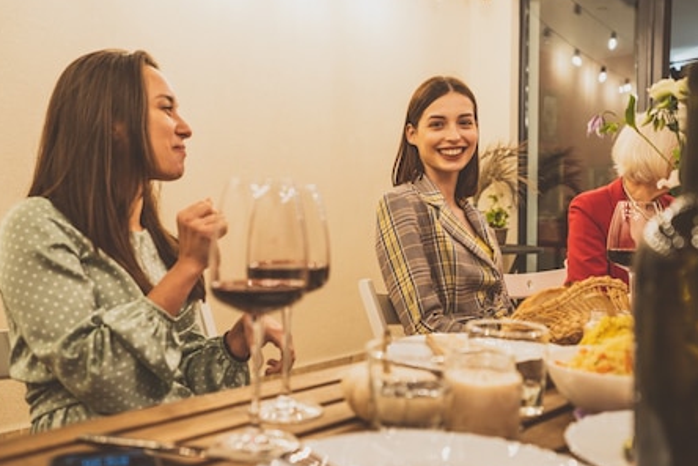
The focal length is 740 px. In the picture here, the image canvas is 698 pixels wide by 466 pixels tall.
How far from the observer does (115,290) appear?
4.41 feet

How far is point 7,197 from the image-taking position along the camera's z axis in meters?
3.09

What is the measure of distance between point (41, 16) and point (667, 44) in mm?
3860

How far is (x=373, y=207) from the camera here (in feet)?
16.3

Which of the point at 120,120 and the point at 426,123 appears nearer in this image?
the point at 120,120

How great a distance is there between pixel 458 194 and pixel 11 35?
2.01 metres

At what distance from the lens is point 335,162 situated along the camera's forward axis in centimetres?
467

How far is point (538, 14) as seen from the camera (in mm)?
5546

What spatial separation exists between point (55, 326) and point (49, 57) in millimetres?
2378

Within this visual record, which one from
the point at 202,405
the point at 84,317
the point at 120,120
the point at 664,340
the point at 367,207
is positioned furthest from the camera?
the point at 367,207

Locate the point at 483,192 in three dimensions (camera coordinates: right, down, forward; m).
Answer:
(0.98, -0.29, 5.39)

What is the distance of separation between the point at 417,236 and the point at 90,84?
3.25 ft

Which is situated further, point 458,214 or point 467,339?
point 458,214

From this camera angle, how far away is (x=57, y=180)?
140 centimetres

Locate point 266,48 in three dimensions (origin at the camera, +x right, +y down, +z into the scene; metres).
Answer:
(-0.47, -1.05, 4.20)

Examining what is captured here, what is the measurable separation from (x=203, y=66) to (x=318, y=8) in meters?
1.00

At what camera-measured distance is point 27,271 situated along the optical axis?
1.21 meters

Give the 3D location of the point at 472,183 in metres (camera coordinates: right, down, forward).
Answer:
(0.41, -0.16, 2.44)

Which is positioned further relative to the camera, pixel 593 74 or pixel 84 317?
pixel 593 74

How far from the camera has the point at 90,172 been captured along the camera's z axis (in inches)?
55.0

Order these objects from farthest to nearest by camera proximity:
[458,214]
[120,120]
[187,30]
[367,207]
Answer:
[367,207] > [187,30] > [458,214] > [120,120]

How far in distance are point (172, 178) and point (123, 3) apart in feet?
7.46

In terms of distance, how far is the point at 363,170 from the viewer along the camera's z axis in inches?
191
